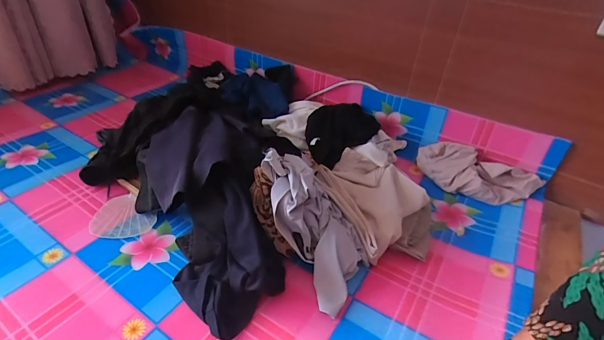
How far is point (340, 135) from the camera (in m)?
0.928
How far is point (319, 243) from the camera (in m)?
0.625
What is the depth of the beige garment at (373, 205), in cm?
82.7
